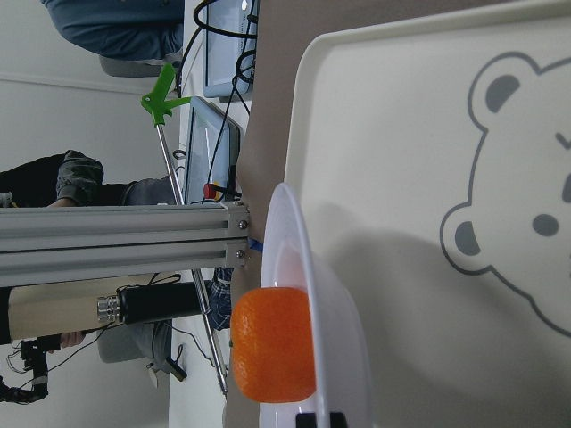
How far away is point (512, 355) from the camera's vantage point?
0.186 meters

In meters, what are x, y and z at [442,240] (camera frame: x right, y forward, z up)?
(0.082, 0.219, -0.015)

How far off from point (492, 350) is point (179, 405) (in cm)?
119.9

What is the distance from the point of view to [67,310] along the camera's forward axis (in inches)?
39.16

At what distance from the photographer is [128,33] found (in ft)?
5.215

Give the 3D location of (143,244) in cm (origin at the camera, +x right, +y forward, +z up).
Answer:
(-13.8, 39.8, -3.1)

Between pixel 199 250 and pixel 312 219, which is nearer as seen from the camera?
pixel 312 219

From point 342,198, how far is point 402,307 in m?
0.088

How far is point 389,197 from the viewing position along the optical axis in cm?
25.3

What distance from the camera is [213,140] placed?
0.802 meters

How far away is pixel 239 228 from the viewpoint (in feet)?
1.437

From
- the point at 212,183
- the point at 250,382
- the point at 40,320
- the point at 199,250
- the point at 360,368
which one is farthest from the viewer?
the point at 40,320

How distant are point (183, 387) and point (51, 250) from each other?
36.03 inches

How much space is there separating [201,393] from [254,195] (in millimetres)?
747

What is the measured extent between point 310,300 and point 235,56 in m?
0.624

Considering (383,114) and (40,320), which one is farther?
(40,320)

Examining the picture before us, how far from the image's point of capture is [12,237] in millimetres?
345

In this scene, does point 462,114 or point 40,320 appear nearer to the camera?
point 462,114

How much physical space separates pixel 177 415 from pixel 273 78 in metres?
1.171

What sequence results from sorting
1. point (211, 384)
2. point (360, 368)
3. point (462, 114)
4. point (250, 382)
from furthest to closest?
point (211, 384) → point (462, 114) → point (250, 382) → point (360, 368)

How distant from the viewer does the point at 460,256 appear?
0.209m

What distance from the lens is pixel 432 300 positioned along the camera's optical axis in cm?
22.6

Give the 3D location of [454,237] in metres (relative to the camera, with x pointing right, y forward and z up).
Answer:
(0.086, 0.212, -0.013)
